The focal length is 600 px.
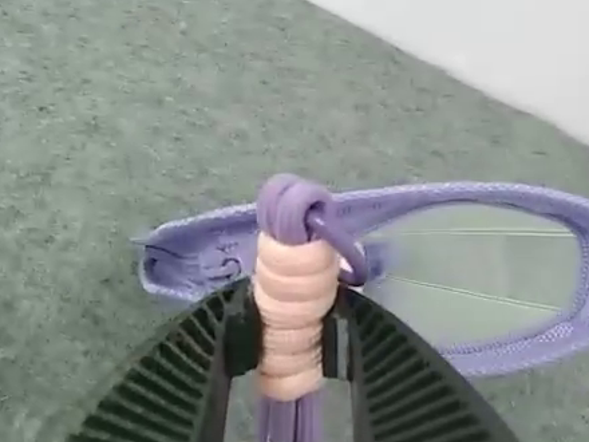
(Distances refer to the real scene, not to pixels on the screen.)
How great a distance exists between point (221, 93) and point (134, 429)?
1.055 feet

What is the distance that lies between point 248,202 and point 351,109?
0.112 m

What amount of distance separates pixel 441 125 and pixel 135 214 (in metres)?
0.226

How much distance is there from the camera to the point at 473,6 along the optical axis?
0.451m

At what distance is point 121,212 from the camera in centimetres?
32.2

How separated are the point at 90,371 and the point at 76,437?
211 millimetres

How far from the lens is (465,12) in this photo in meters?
0.456

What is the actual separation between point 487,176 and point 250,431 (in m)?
0.239

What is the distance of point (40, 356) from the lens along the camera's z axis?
284mm

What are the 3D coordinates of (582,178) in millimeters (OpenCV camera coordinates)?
(215, -31, 438)

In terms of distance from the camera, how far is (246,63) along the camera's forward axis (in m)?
0.412

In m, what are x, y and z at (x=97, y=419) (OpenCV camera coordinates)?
(-0.028, 0.028, 0.091)

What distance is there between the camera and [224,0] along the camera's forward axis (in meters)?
0.443

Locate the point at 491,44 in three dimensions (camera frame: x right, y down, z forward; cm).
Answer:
(15.6, -13.9, 46.2)

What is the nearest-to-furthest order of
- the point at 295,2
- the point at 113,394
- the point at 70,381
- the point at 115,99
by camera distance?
the point at 113,394 < the point at 70,381 < the point at 115,99 < the point at 295,2

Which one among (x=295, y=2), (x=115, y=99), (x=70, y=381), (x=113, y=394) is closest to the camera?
(x=113, y=394)

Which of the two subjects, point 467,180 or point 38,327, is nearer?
point 38,327

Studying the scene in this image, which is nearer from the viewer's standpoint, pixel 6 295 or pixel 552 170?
pixel 6 295

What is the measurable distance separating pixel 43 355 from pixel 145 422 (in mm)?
215

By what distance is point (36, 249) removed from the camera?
0.992 feet

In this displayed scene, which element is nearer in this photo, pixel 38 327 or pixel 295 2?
pixel 38 327

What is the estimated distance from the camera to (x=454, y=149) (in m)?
0.417

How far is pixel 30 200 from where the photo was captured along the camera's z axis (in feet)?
1.030
